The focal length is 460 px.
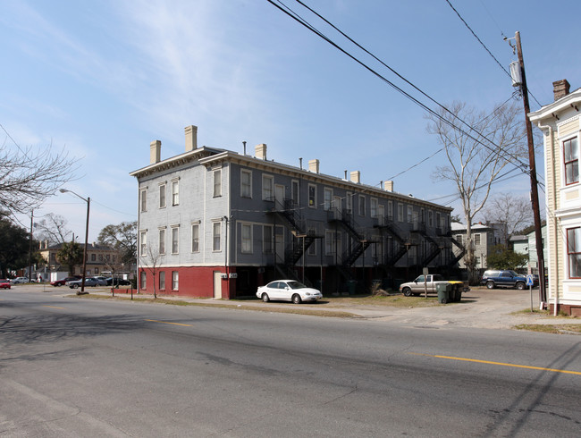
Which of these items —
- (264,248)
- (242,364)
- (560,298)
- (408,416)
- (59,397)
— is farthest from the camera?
(264,248)

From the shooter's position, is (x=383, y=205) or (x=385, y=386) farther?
(x=383, y=205)

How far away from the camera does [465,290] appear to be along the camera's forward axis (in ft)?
105

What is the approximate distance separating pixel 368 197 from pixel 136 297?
2335 centimetres

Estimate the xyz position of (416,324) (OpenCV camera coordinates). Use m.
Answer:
(4.52, 3.78, 16.28)

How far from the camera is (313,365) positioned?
8.50 metres

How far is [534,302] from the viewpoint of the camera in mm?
25141

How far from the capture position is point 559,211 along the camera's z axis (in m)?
17.4

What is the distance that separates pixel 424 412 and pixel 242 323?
10746 millimetres

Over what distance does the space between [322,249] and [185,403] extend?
1254 inches

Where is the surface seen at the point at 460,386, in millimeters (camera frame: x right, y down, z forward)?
(2556, 2516, 6844)

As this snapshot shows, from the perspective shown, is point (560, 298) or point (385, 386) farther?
point (560, 298)

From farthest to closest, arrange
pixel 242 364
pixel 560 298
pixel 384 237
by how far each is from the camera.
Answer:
1. pixel 384 237
2. pixel 560 298
3. pixel 242 364

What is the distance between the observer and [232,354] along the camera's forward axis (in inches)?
384

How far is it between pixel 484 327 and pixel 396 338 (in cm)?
528

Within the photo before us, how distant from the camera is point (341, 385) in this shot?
7000mm

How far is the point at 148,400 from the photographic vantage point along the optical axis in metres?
6.43

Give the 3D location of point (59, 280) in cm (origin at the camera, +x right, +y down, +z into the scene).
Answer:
(-3202, 849, 6319)

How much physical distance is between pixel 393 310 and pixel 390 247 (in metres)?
24.7

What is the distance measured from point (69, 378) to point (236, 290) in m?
24.7

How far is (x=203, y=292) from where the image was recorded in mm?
32781

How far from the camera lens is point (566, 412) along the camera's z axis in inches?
219

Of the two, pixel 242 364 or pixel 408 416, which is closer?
pixel 408 416
